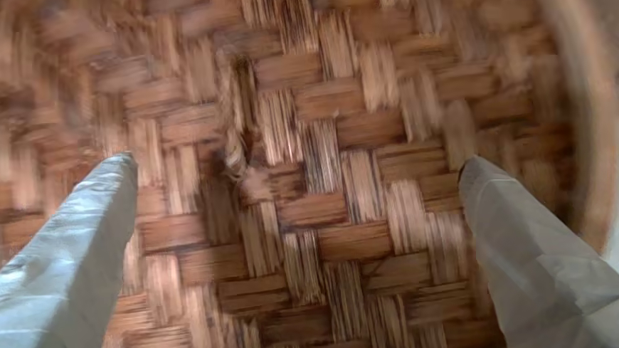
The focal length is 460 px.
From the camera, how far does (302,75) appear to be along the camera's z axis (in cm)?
16.9

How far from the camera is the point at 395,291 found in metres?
0.163

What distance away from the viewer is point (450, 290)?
0.164 meters

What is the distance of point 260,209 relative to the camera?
0.163 metres

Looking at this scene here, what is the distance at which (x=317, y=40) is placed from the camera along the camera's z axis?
17.0 cm

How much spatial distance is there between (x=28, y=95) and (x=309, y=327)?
0.143 meters

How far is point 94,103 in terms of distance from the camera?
170mm

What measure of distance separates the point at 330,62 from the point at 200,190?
0.067m

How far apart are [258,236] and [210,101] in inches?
2.07

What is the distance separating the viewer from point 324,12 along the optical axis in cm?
17.2

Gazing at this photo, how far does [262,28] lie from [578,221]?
0.131m

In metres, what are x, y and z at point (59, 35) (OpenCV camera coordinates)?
(-0.102, -0.057, 0.177)

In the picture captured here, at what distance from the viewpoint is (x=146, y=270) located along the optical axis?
16.3 centimetres

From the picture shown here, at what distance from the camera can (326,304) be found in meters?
0.162

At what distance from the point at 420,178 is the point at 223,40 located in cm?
8.8

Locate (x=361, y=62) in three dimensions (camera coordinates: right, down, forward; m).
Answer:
(0.019, -0.041, 0.170)

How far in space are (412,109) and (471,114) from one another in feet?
0.068

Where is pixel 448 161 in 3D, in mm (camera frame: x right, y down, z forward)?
(48, -4, 167)
